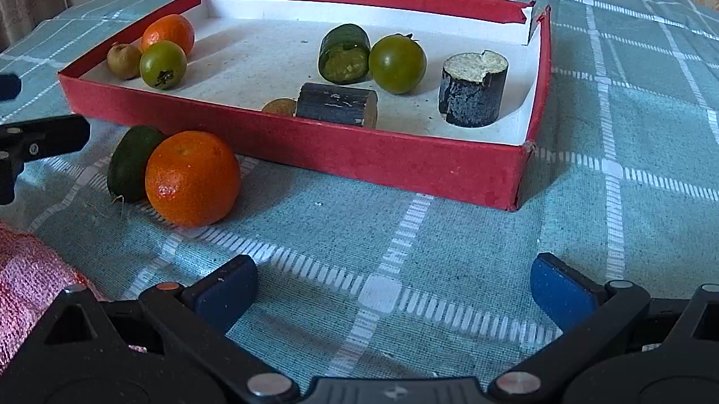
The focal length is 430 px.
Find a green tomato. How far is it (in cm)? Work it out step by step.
Pixel: (397, 62)
Opposite edges: (379, 40), (415, 87)
Span in the image = √((415 − 379)² + (87 − 40)²) = 59 px
Real span ≈ 3.5 cm
Depth = focal length × real span / span in the image = 430 × 3.5 / 59 = 25.5 cm
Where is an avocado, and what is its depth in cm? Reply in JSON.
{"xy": [135, 147], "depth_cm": 17.7}
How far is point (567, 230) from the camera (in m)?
0.17
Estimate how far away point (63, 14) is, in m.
0.48
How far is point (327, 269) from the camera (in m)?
0.16
